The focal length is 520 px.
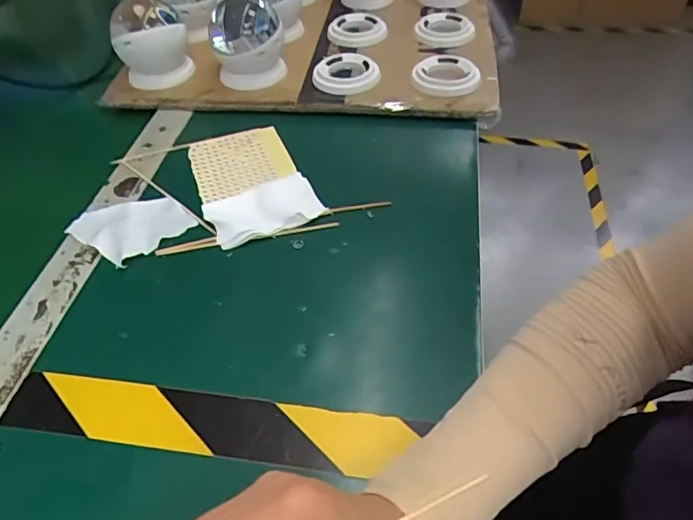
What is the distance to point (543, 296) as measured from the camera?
5.900ft

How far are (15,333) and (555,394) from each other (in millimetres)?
361

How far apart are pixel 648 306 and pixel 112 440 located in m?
0.32

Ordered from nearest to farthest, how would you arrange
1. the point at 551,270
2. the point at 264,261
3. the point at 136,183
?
the point at 264,261, the point at 136,183, the point at 551,270

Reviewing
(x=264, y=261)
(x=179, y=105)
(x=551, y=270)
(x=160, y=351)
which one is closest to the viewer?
(x=160, y=351)

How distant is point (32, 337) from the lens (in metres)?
0.37

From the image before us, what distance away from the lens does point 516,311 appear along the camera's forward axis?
5.720ft

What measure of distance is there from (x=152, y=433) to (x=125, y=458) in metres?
0.02

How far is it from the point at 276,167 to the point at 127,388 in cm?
23.8

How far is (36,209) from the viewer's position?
0.78 m

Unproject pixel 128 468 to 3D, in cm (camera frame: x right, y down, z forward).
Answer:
(-12.8, 12.2, 30.4)

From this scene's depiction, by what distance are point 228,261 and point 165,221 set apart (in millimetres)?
74

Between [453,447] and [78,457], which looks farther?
[78,457]

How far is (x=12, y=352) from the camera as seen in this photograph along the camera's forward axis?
1.183 feet

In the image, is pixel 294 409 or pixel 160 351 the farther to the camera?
pixel 160 351

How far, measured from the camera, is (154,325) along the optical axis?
0.37m

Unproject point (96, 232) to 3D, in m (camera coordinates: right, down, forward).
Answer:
(-0.206, -0.023, 0.425)

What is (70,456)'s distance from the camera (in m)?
0.31

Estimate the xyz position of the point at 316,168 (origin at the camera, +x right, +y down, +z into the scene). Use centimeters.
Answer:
(-3.3, -9.8, 55.9)

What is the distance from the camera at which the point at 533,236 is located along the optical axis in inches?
69.47

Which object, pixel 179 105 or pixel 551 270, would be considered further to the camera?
pixel 551 270

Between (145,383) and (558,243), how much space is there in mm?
1719

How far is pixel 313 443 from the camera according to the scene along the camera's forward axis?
30.6cm
